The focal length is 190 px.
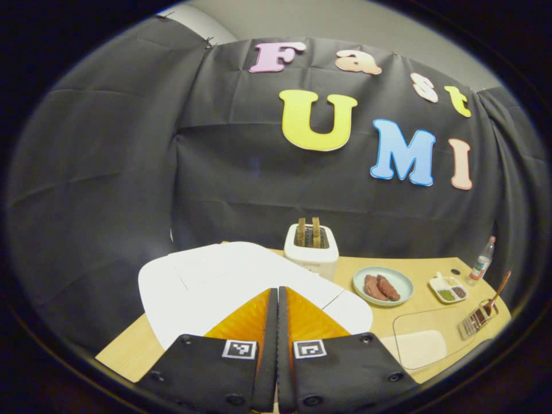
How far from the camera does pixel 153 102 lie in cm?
60.9

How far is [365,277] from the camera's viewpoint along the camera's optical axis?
1.801 ft

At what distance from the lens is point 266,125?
2.516ft

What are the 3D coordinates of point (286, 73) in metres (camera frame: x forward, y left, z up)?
(0.711, -0.051, 0.790)

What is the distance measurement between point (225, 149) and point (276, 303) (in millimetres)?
837

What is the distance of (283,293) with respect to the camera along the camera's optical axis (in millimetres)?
137

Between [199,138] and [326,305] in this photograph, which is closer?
[326,305]

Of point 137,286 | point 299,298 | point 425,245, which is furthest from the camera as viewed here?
point 425,245

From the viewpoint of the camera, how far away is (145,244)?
0.733 metres

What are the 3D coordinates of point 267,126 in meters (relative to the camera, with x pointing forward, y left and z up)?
(0.767, 0.038, 0.417)

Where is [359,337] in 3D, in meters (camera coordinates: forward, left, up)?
(0.060, -0.040, -0.071)

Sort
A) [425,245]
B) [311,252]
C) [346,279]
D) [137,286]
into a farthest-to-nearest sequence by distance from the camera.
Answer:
1. [425,245]
2. [137,286]
3. [346,279]
4. [311,252]

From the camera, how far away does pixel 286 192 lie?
81.3 cm

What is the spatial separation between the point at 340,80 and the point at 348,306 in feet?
3.287

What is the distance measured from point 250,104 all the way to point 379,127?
626 mm

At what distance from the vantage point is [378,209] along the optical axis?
0.765 m

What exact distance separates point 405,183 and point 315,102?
0.606 meters

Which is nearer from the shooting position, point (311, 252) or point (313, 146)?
point (311, 252)

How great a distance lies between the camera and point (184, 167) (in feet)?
2.817

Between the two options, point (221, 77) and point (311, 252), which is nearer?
point (311, 252)

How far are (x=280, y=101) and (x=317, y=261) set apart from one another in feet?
2.604

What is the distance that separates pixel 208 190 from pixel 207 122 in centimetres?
41.1

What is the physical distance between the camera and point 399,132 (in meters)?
0.661
